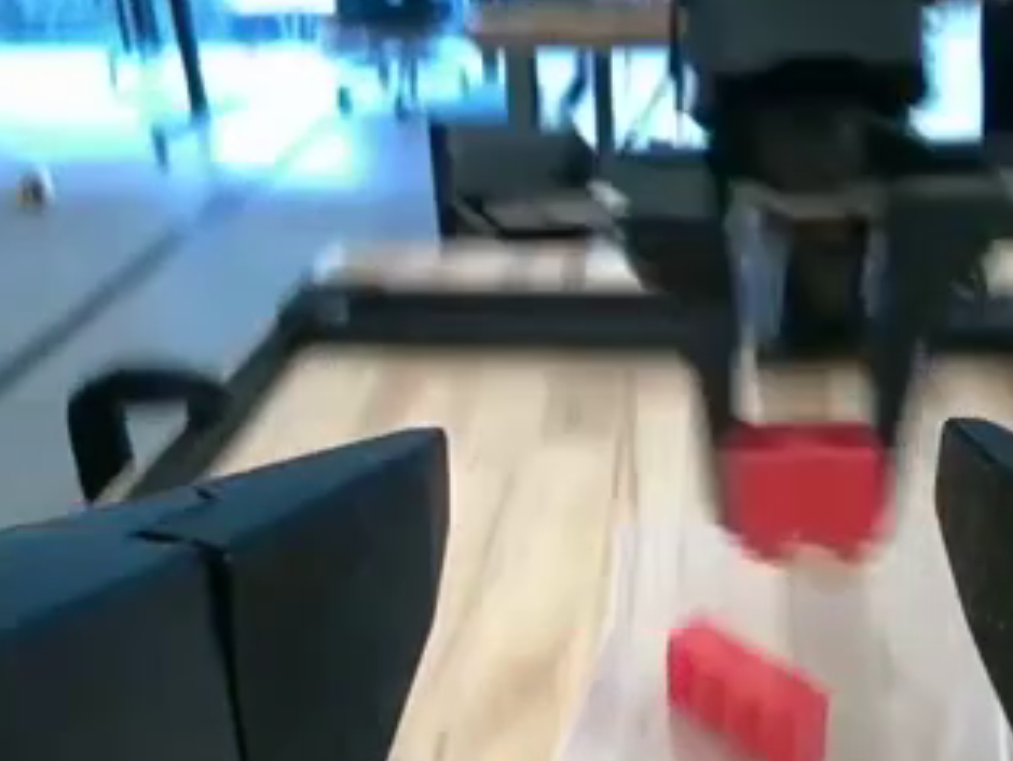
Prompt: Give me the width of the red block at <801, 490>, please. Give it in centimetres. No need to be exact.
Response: 4cm

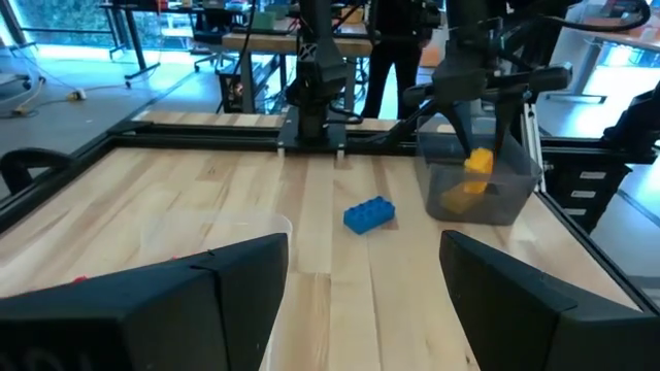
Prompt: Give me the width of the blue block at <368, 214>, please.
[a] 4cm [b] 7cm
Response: a

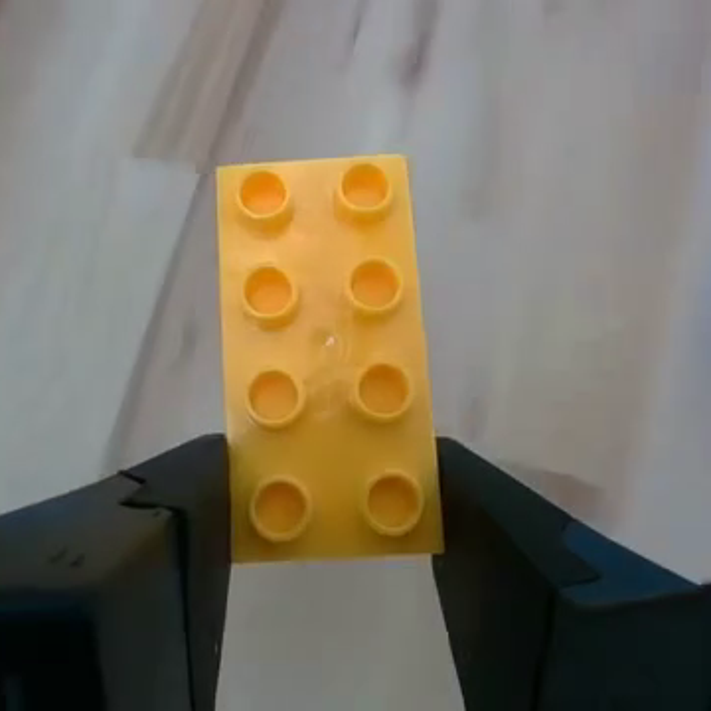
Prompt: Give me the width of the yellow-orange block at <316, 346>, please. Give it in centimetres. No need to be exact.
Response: 3cm

